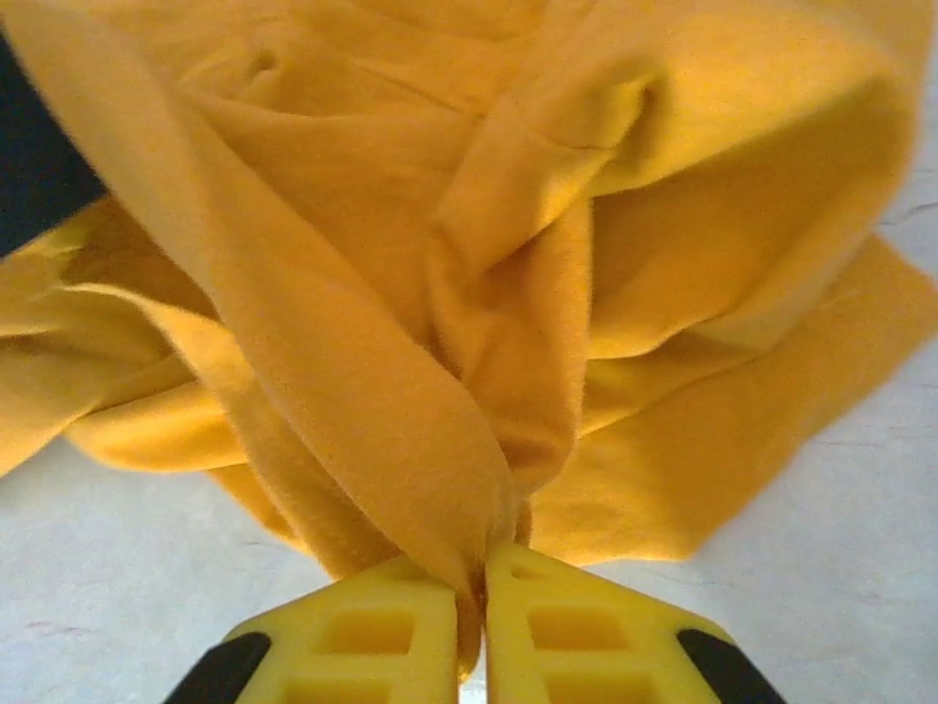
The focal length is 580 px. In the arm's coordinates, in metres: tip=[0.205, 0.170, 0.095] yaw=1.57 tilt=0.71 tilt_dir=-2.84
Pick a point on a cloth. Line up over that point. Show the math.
Cloth: at (458, 277)
Where the gripper would land: (533, 530)
Gap right in the image ≈ -0.010 m
Gap up in the image ≈ 0.062 m
Image right, in the arm's axes = (cos(yaw), sin(yaw)) = (cos(1.57), sin(1.57)) = (0.001, 1.000)
Image up, in the arm's axes = (-sin(yaw), cos(yaw)) = (-1.000, 0.001)
Move = gap right × image right + gap up × image up = -0.010 × (0.001, 1.000) + 0.062 × (-1.000, 0.001) = (-0.062, -0.010) m
Target = tip + move = (0.205, 0.170) + (-0.062, -0.010) = (0.143, 0.160) m
Length of the move = √((-0.062)² + (-0.010)²) = 0.063 m
Lined up already (within 0.02 m)? 0.063 ≥ 0.02, so no
